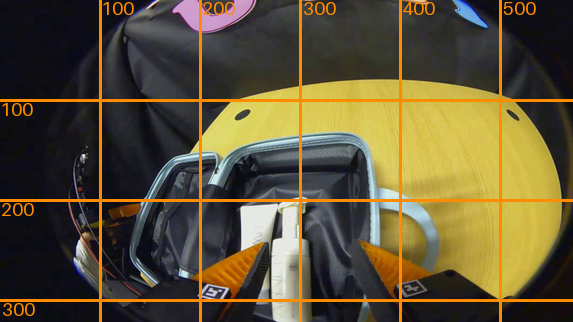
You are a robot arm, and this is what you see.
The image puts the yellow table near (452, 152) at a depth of 21.3 cm.
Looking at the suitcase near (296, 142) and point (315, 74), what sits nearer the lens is the suitcase near (296, 142).
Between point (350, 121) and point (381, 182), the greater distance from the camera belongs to point (350, 121).
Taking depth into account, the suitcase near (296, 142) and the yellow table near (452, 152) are 28.0 cm apart.
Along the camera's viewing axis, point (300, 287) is 14.3 cm out.
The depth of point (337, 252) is 17.7 cm.
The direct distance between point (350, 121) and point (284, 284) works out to 35.7 cm.
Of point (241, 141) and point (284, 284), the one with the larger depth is point (241, 141).
